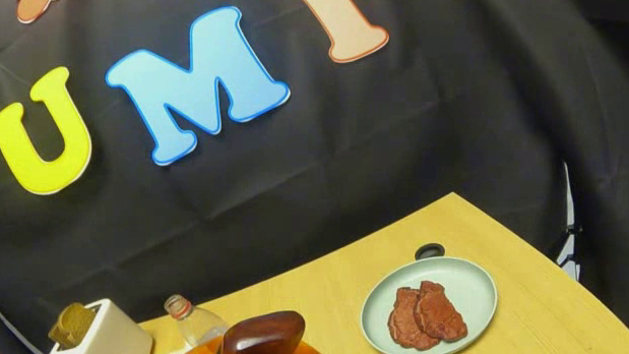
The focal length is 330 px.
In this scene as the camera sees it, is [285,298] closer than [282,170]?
Yes

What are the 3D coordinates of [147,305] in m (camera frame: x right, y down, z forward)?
(-0.436, 0.395, 0.739)

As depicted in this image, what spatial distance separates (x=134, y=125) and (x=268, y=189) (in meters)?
0.353

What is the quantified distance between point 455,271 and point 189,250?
590 mm

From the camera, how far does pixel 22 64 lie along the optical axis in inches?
21.97

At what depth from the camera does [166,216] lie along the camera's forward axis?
0.707 meters

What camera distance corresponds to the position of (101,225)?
0.679 meters

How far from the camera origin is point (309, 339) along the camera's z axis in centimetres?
48.4

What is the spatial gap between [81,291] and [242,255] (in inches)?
19.28

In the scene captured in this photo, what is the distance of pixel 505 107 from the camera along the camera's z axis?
0.738 m

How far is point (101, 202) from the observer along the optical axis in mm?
671

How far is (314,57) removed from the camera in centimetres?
70.1

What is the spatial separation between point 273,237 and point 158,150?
1.168 ft

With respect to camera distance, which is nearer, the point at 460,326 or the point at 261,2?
the point at 460,326

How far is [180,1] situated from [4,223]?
83.4cm

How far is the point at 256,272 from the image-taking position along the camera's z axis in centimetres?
77.3

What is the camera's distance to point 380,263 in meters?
0.603

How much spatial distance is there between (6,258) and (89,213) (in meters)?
0.377

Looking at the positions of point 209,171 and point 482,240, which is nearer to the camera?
point 482,240

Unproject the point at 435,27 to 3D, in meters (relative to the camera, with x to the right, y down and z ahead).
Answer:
(0.323, -0.420, 0.711)

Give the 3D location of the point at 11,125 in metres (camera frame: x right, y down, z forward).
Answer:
(-0.770, -0.176, 0.575)
